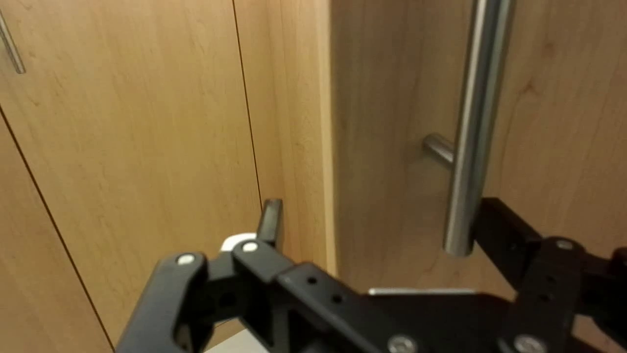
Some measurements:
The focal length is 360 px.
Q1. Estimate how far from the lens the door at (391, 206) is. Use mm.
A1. 162 mm.

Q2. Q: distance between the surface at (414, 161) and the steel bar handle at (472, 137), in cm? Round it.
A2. 4 cm.

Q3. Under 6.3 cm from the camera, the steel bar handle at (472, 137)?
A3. No.

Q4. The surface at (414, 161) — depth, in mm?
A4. 154 mm.

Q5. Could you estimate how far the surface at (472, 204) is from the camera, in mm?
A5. 131 mm.

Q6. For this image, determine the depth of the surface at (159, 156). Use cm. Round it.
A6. 73 cm.

